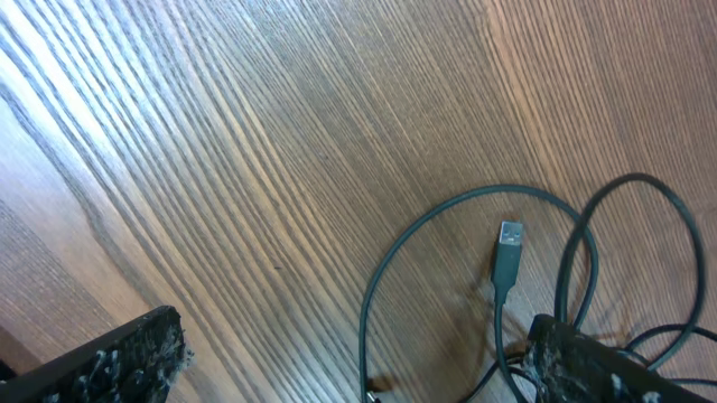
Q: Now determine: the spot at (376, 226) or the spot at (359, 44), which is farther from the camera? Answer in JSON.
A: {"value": "spot at (376, 226)"}
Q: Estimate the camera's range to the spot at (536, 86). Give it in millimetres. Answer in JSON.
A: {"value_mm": 192}
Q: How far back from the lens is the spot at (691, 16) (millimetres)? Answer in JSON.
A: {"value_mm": 184}
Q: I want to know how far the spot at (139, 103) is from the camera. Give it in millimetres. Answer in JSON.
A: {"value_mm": 190}
